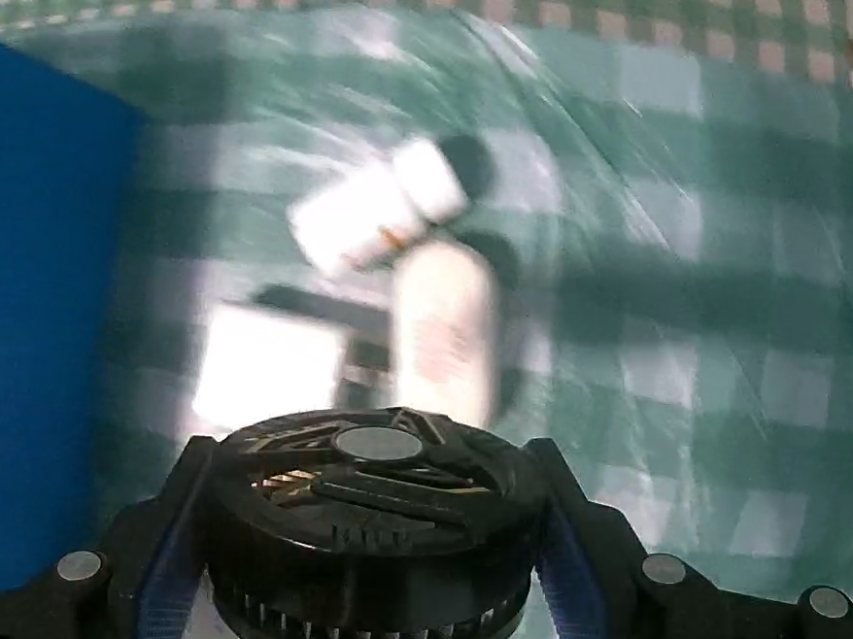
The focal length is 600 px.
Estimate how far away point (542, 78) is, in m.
0.221
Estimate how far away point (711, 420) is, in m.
0.210
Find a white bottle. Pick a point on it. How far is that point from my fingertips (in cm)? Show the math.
Where the fingertips would meet: at (375, 465), depth ~ 12.9 cm
White bottle: at (380, 208), depth ~ 20.7 cm
Ahead = object depth - fingertip depth = 20.7 - 12.9 = 7.8 cm
Right of the fingertips ~ 0.2 cm
Down from the fingertips ~ -6.8 cm
Straight-line distance = sqrt(ahead**2 + right**2 + down**2) = sqrt(7.8**2 + 0.2**2 + (-6.8)**2) = 10.3 cm
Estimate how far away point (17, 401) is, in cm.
20.6
